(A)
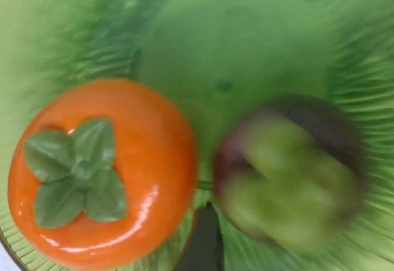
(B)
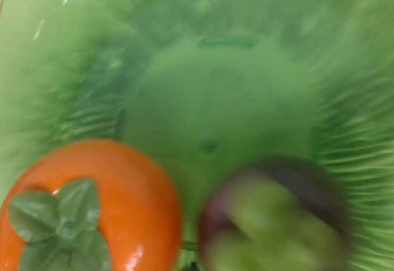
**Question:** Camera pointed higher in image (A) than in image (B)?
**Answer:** No

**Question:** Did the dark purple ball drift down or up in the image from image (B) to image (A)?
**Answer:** Up

